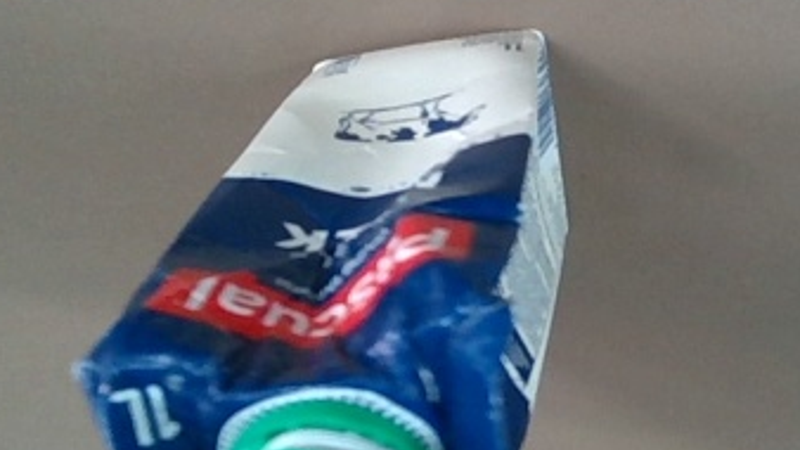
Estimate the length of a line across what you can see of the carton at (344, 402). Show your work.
Physical size ≈ 6.1 cm
Endpoints: (95, 412), (537, 395)
Size in the image = sqrt((537 - 95)^2 + (412 - 395)^2) = 442 px
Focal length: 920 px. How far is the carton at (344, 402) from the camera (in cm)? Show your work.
Depth = focal length * physical size / size in the image = 920 * 6.1 / 442 = 12.7 cm
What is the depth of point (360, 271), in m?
0.145
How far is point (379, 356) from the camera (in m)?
0.124
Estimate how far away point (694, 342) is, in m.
0.324
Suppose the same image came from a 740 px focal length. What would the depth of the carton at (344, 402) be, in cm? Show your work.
Depth = focal length * physical size / size in the image = 740 * 6.1 / 442 = 10.2 cm
